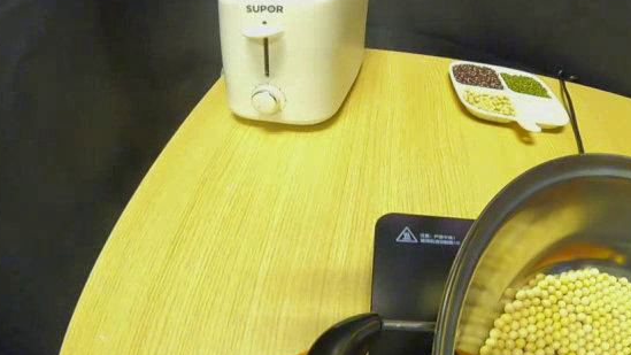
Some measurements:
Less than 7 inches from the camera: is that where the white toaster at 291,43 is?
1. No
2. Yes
1.
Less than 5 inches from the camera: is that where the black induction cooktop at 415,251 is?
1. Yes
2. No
2.
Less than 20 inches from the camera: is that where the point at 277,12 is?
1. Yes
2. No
1.
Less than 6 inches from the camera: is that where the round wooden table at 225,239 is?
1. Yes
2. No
2.
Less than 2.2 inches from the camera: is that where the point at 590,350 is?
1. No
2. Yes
1.
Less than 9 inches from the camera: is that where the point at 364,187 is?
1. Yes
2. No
2.
